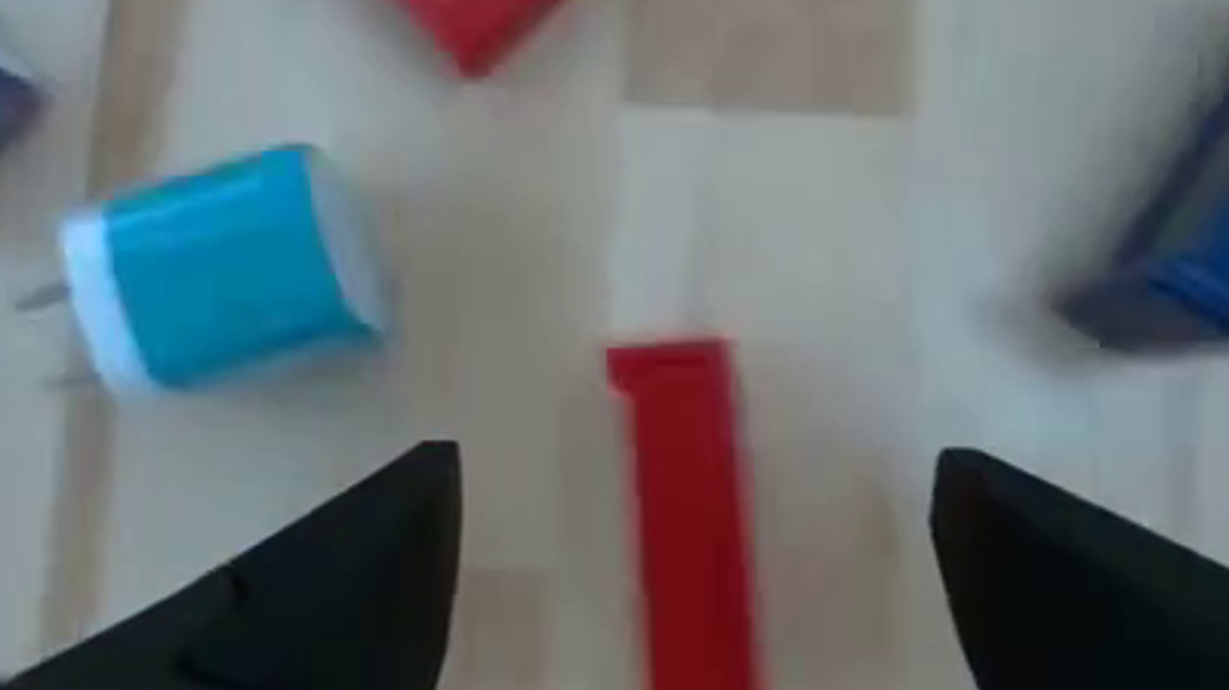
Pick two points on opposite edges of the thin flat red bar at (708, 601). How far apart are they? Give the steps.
Physical span ≈ 1.3 cm
Endpoints: (645, 606), (752, 599)
Apparent span = √((752 - 645)² + (606 - 599)²) = 107 px
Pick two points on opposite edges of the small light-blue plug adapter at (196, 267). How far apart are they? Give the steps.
Physical span ≈ 2.6 cm
Endpoints: (172, 181), (227, 374)
Apparent span = √((227 - 172)² + (374 - 181)²) = 201 px
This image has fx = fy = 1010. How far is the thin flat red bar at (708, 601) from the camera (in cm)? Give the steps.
Distance from the camera = focal length · physical span / apparent span = 1010 · 1.3 / 107 = 12.3 cm
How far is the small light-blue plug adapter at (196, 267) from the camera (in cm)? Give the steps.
Distance from the camera = focal length · physical span / apparent span = 1010 · 2.6 / 201 = 13.1 cm
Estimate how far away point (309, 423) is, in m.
0.156
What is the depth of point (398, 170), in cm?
15.9
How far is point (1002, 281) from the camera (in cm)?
15.2
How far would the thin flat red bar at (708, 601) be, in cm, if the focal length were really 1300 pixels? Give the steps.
Distance from the camera = focal length · physical span / apparent span = 1300 · 1.3 / 107 = 15.8 cm
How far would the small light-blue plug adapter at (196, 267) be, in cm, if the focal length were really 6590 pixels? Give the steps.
Distance from the camera = focal length · physical span / apparent span = 6590 · 2.6 / 201 = 85.2 cm
